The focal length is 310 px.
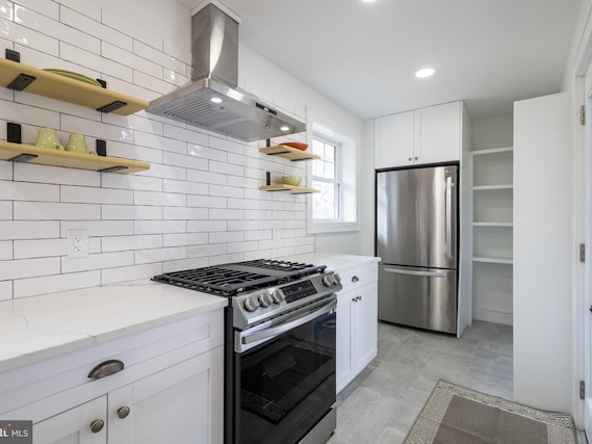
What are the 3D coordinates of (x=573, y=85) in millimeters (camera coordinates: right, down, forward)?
(1792, -880, 2043)

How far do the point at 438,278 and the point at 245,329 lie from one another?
281cm

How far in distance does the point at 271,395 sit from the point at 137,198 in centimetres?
119

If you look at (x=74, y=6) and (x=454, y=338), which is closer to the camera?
(x=74, y=6)

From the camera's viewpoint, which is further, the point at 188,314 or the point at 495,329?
the point at 495,329

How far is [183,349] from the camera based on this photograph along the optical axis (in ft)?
3.82

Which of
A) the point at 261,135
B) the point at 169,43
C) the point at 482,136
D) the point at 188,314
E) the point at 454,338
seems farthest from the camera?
the point at 482,136

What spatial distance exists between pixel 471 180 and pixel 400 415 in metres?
2.99

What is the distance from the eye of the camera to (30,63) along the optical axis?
129cm

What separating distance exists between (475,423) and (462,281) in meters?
1.78

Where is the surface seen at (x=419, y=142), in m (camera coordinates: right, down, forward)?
(1.43, -0.92, 3.65)

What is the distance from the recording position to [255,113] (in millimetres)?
1786

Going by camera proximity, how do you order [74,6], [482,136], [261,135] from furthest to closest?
[482,136] > [261,135] > [74,6]

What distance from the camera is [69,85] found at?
1.23 meters

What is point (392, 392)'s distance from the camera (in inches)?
91.7

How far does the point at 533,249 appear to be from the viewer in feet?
7.19

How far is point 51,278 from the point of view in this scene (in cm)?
134

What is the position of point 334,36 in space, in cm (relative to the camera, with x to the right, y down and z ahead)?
(27, -130, 221)

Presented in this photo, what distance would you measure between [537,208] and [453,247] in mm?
1271

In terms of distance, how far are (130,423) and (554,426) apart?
242cm

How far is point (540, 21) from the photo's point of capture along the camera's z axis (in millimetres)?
2068

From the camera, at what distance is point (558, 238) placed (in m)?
2.11

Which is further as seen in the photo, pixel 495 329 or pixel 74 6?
pixel 495 329
